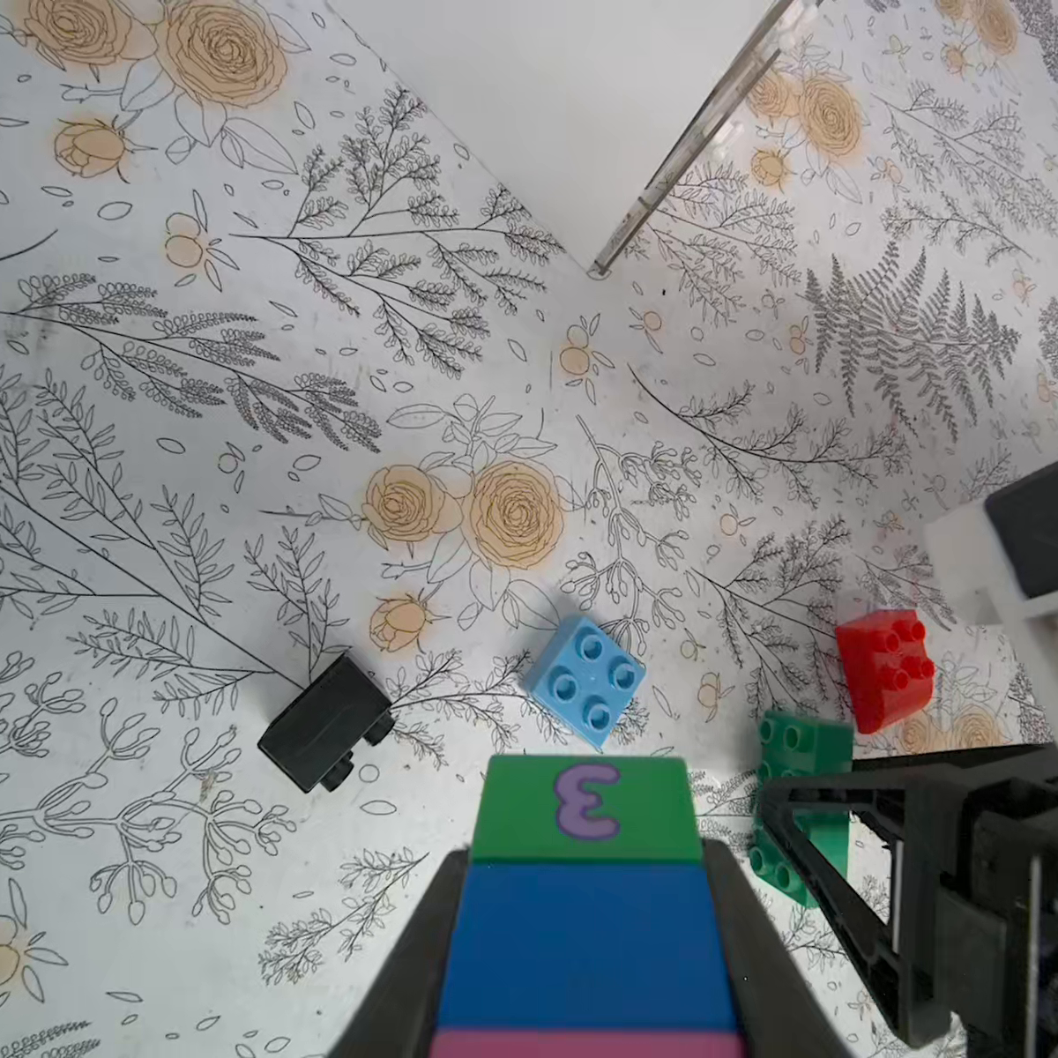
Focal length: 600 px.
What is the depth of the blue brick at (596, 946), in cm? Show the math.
True span ≈ 3.1 cm
Edge pixels: (450, 945), (720, 948)
Apparent span = sqrt((720 - 450)^2 + (948 - 945)^2) = 270 px
Distance from the camera = focal length * true span / apparent span = 600 * 3.1 / 270 = 6.9 cm
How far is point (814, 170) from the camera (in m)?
0.30
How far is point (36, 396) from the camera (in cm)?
17.9
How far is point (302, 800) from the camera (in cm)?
19.3
